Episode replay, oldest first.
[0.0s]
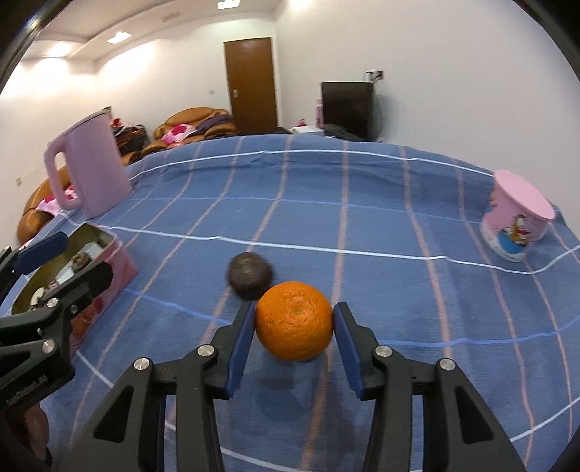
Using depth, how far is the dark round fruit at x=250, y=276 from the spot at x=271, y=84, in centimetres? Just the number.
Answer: 452.8
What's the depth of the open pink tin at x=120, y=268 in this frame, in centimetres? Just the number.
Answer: 18.2
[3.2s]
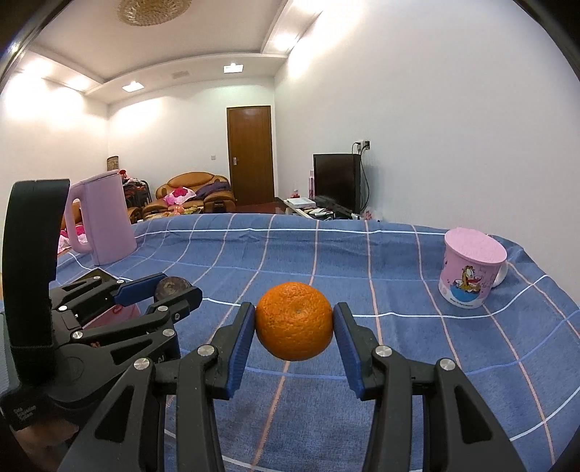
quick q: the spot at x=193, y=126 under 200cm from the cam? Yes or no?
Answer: no
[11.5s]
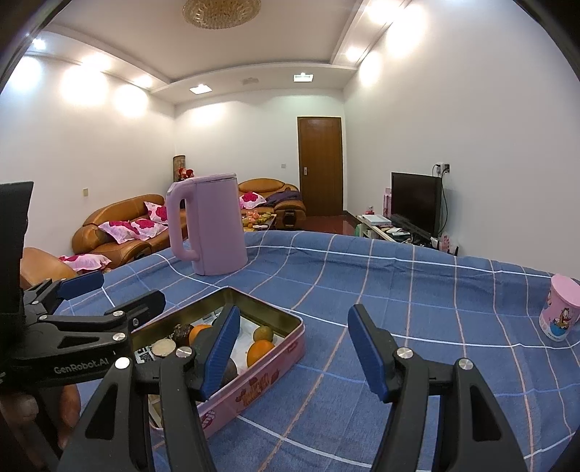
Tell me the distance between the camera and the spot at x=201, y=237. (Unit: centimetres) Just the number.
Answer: 44.4
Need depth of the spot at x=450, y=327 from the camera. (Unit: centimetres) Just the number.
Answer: 25.9
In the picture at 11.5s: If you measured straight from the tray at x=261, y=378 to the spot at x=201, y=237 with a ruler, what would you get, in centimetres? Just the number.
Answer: 33.6
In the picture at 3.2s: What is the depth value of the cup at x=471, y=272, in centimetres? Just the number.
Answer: 21.3
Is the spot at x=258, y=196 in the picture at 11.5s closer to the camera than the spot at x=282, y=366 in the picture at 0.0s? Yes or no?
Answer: no
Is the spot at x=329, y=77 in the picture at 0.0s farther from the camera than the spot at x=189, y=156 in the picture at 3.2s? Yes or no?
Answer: no
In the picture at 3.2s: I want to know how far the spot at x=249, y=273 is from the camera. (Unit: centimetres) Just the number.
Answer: 35.7
